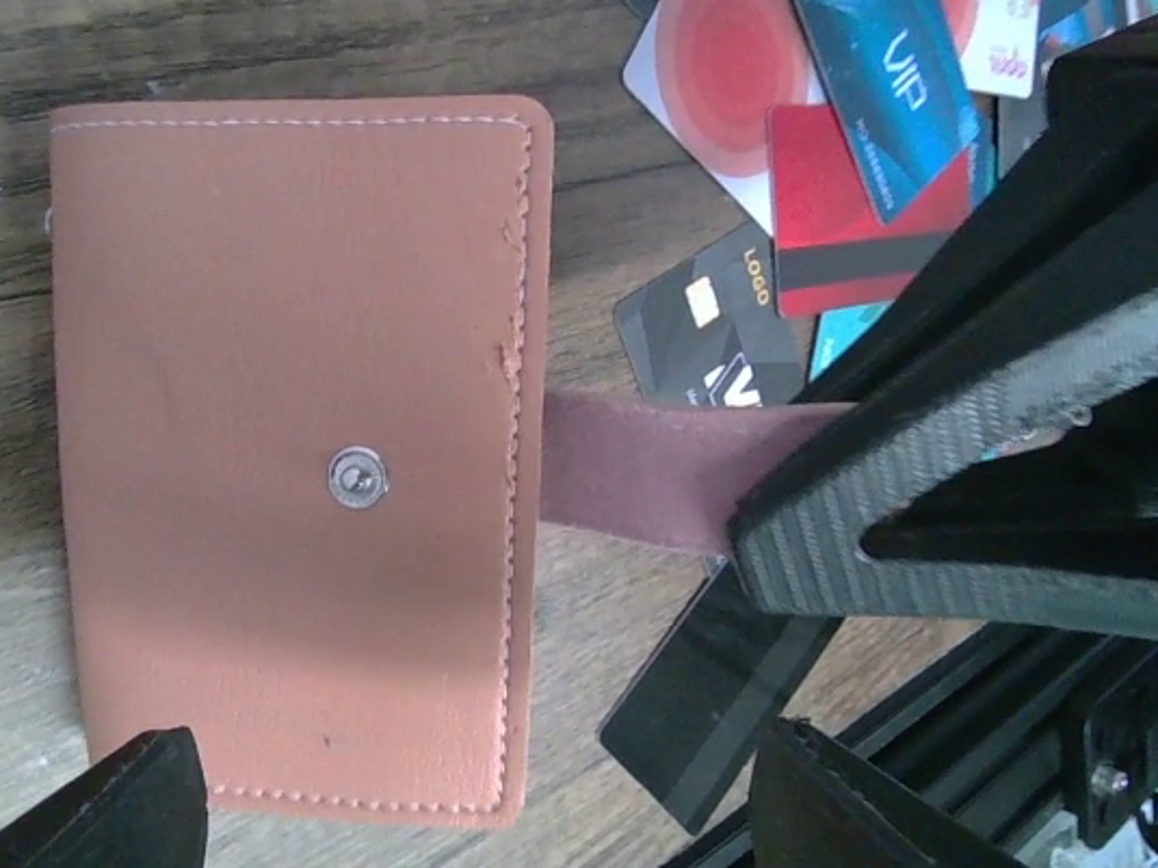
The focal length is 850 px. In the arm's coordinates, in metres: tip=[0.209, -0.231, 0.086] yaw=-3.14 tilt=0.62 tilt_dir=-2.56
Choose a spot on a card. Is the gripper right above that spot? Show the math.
Card: at (704, 332)
Spot straight below the gripper: (355, 682)
Gap right in the picture ≈ 0.114 m
Gap up in the picture ≈ 0.055 m
Picture right, in the arm's axes = (cos(yaw), sin(yaw)) = (cos(-3.14), sin(-3.14)) = (-1.000, -0.002)
Picture up, in the arm's axes = (-sin(yaw), cos(yaw)) = (0.002, -1.000)
Move = gap right * picture right + gap up * picture up = 0.114 * (-1.000, -0.002) + 0.055 * (0.002, -1.000) = (-0.114, -0.055) m
New position = tip + move = (0.209, -0.231) + (-0.114, -0.055) = (0.095, -0.286) m
Distance to move = sqrt((-0.114)^2 + (-0.055)^2) = 0.127 m
Lined up (within 0.02 m)? 0.127 >= 0.02, so no
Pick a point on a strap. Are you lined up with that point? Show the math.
Strap: at (635, 470)
Spot straight below the gripper: (355, 682)
Gap right in the picture ≈ 0.034 m
Gap up in the picture ≈ 0.031 m
Picture right, in the arm's axes = (cos(yaw), sin(yaw)) = (cos(-3.14), sin(-3.14)) = (-1.000, -0.002)
Picture up, in the arm's axes = (-sin(yaw), cos(yaw)) = (0.002, -1.000)
Move = gap right * picture right + gap up * picture up = 0.034 * (-1.000, -0.002) + 0.031 * (0.002, -1.000) = (-0.034, -0.031) m
New position = tip + move = (0.209, -0.231) + (-0.034, -0.031) = (0.175, -0.262) m
Distance to move = sqrt((-0.034)^2 + (-0.031)^2) = 0.046 m
Lined up (within 0.02 m)? 0.046 >= 0.02, so no
